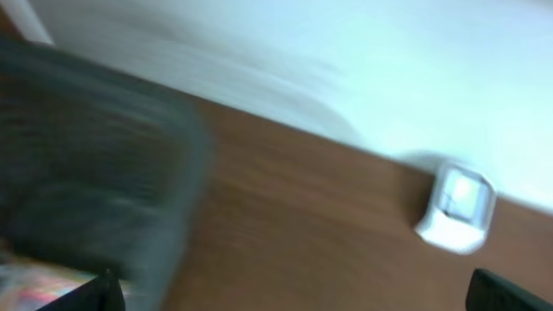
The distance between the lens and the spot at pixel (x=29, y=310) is 44.3 cm.
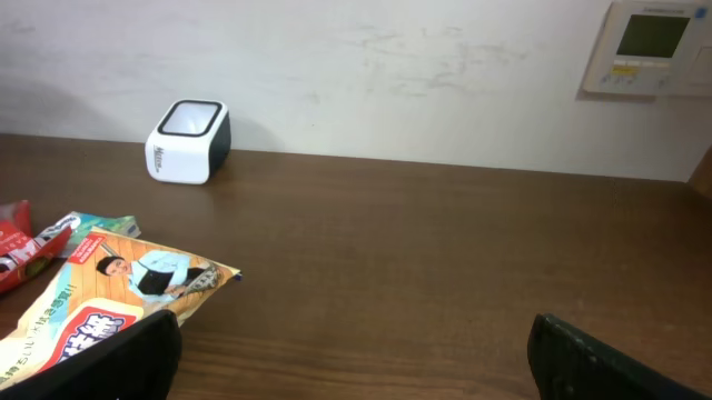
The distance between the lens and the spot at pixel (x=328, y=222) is 45.3 cm.
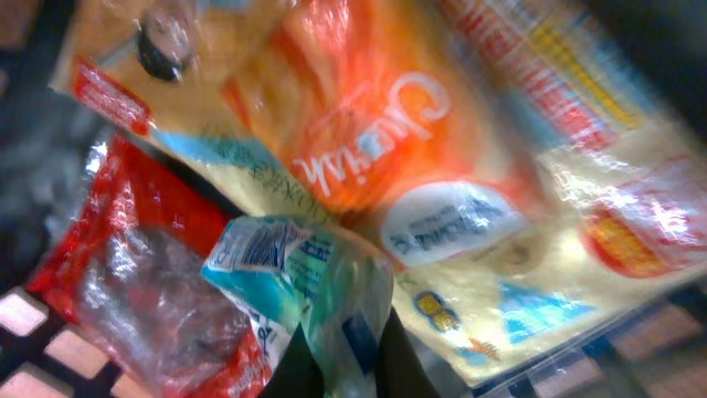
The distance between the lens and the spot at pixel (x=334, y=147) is 11.1 cm.
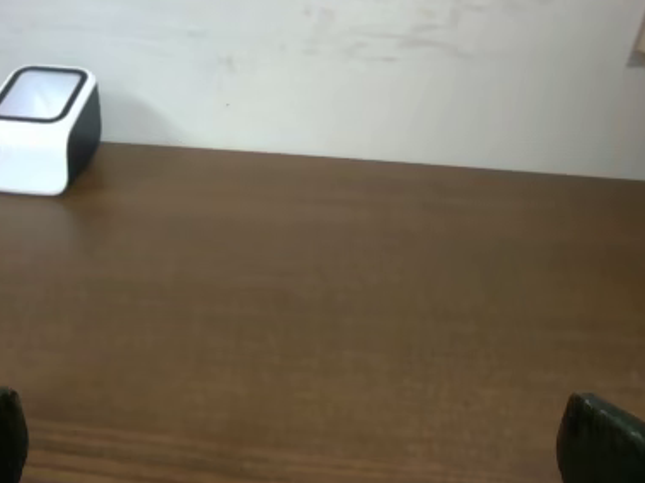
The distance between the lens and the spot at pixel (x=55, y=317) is 36.4 cm.
